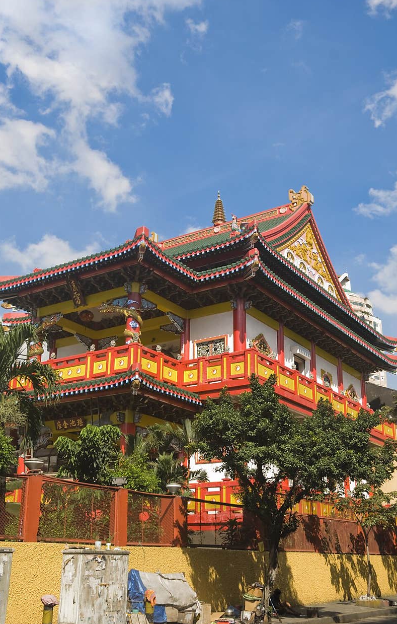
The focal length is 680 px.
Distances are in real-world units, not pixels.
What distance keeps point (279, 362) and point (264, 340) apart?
138cm

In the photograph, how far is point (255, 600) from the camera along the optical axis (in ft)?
48.8

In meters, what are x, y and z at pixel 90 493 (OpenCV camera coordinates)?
(-2.14, 3.59, 13.40)

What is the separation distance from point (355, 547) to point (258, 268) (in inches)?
379

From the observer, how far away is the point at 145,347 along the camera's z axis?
66.9 ft

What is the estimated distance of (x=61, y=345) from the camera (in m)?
28.2

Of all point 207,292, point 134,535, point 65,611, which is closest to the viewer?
point 65,611

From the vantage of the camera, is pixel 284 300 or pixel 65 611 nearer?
pixel 65 611

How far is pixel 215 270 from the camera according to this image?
891 inches

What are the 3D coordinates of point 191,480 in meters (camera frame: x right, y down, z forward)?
(-0.21, 5.00, 20.03)

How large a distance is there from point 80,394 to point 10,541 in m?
9.02

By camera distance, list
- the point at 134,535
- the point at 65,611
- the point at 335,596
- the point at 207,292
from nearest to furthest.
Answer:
1. the point at 65,611
2. the point at 134,535
3. the point at 335,596
4. the point at 207,292

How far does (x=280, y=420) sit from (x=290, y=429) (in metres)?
0.35

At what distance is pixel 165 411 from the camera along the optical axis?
854 inches

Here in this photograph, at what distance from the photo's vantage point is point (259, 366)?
21.3 m

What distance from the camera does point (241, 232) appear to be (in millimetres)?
22778

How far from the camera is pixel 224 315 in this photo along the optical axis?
2395 cm

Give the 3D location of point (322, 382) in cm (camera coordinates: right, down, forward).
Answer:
(540, 306, 2931)

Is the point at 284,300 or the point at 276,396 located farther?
the point at 284,300

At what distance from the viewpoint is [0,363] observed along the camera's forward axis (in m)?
15.8

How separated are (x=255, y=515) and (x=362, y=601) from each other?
472 centimetres

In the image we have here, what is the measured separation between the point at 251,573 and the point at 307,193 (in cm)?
1918

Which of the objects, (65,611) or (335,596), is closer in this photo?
(65,611)
